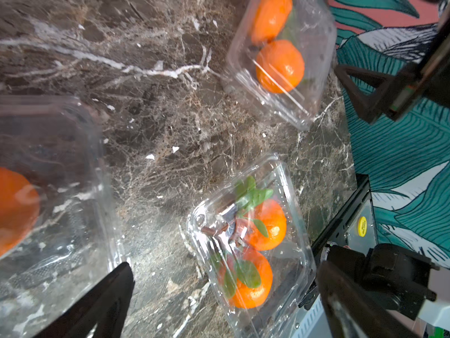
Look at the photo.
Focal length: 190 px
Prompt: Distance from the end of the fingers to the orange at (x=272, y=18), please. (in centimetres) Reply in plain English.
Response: Straight-line range from the fingertips to the orange at (x=272, y=18): 26.1 cm.

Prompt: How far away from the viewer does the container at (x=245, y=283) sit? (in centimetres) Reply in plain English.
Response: The range from the camera to the container at (x=245, y=283) is 18.7 cm.

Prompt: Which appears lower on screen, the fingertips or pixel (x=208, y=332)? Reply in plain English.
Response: In the photo, pixel (x=208, y=332) appears lower than the fingertips.

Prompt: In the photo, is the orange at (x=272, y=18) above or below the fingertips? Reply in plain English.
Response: In the photo, the orange at (x=272, y=18) is above the fingertips.

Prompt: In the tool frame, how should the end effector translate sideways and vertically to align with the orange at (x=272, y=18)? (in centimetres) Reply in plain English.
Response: Aligning the claw with the orange at (x=272, y=18) in gripper coordinates takes 6.0 cm to the right and 13.2 cm up.

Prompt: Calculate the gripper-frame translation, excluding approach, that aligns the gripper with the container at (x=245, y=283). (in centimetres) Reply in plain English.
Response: To line the gripper up with the container at (x=245, y=283), it should move 2.3 cm to the right and 9.5 cm down.

